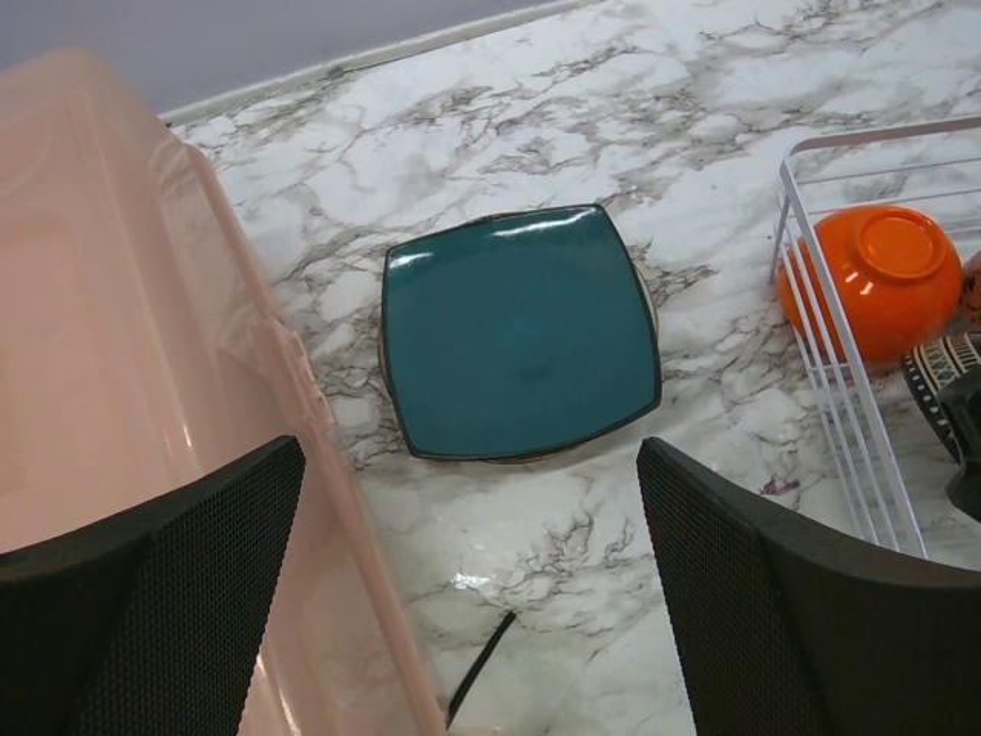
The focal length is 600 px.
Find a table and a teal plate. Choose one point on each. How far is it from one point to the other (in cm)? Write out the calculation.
Table: at (690, 94), depth: about 53.7 cm
Teal plate: at (520, 328), depth: about 42.6 cm
Gap across the image: about 27.1 cm
Depth gap = 53.7 - 42.6 = 11.1 cm
Total distance = sqrt(gap across the image^2 + depth gap^2) = sqrt(27.1^2 + 11.1^2) = 29.3 cm
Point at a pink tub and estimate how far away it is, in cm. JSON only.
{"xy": [109, 338], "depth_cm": 25.1}
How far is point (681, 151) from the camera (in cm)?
51.4
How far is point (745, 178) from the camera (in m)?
0.496
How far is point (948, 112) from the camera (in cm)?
50.0
